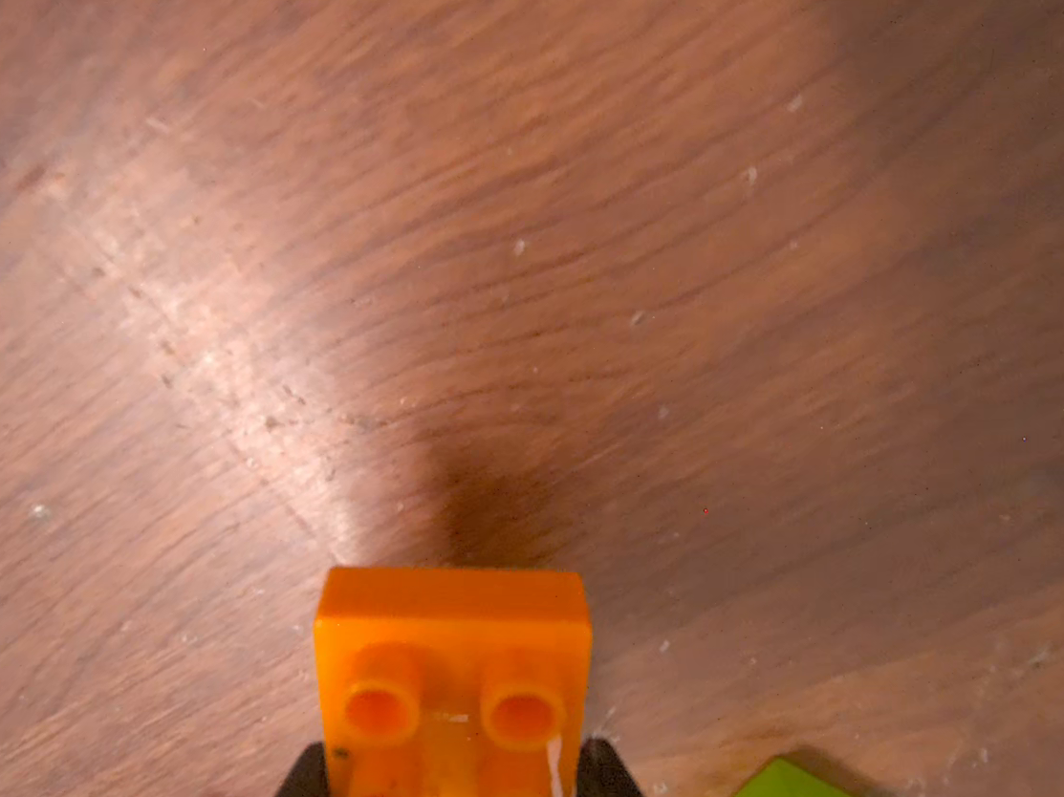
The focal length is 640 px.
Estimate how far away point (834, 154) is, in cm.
8.1
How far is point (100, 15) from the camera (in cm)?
7.8
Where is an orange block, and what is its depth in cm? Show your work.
Position in the image: (452, 656)
Endpoints: (329, 782), (572, 786)
Apparent size = sqrt((572 - 329)**2 + (786 - 782)**2) = 243 px
True size ~ 3.3 cm
Depth = focal length * true size / apparent size = 640 * 3.3 / 243 = 8.7 cm
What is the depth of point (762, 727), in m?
0.119
